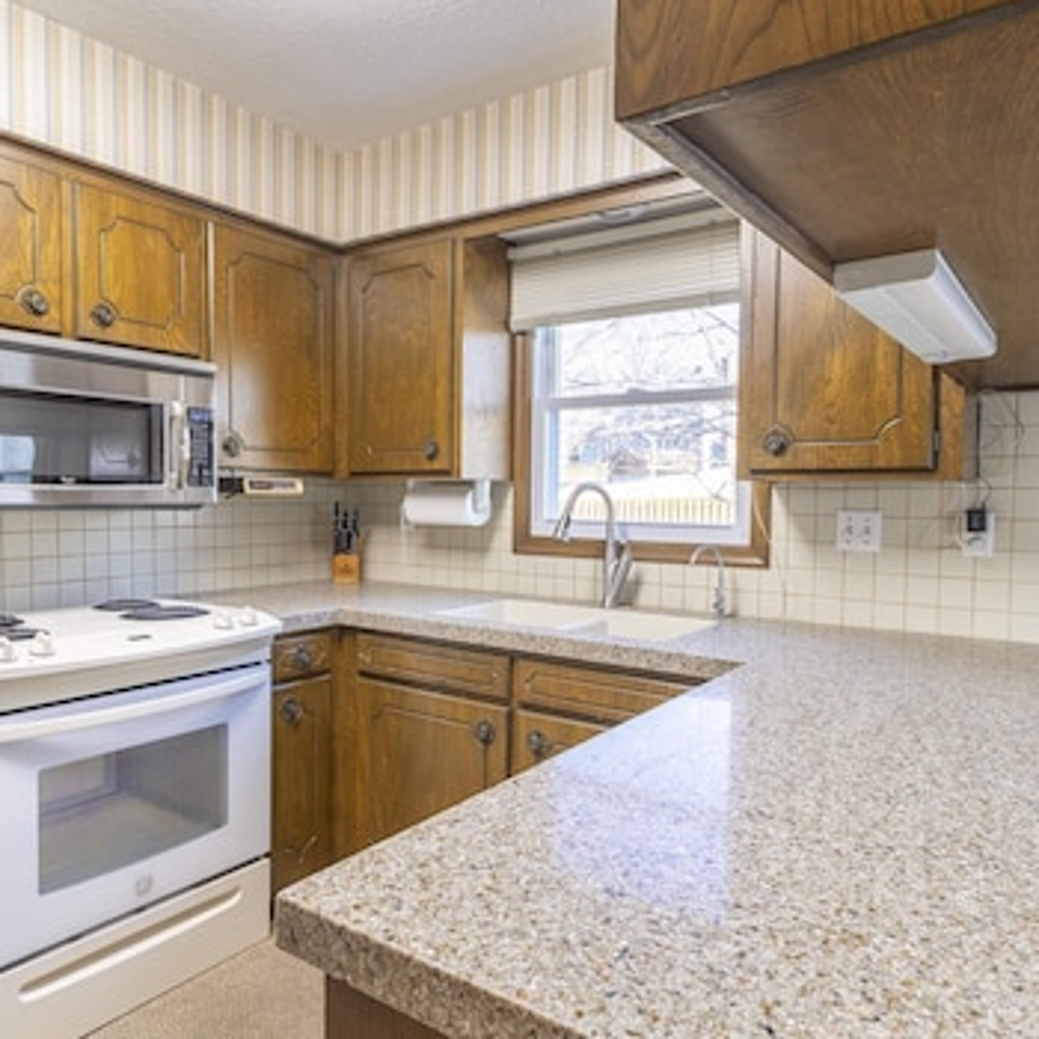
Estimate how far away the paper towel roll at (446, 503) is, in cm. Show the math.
Edges: (401, 503), (493, 503)
Real size ≈ 31.5 cm
Size in the image = 493 − 401 = 92 px
Focal length ≈ 850 px
Depth = focal length × real size ÷ size in the image = 850 × 31.5 ÷ 92 = 291.0 cm
